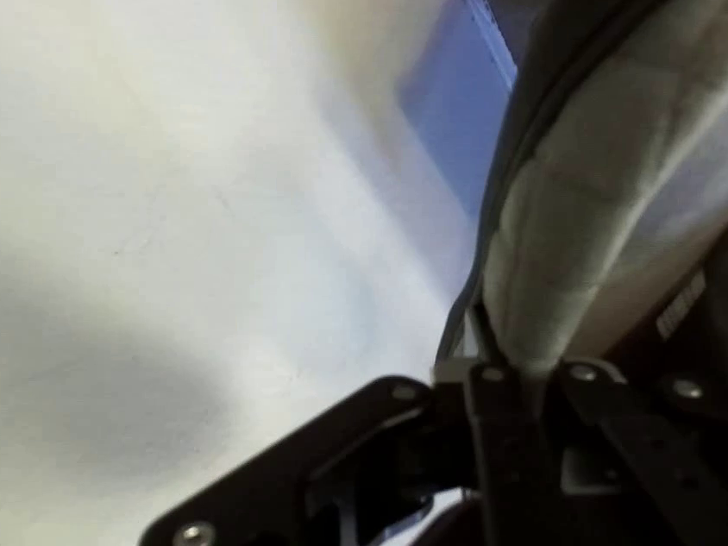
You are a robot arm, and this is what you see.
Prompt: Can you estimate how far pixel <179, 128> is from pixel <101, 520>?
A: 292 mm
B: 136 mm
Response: A

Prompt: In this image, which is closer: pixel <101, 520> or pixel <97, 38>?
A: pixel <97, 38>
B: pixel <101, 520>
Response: B

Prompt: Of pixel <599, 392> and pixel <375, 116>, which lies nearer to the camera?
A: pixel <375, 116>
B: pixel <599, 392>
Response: B

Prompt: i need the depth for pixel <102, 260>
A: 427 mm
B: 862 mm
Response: A

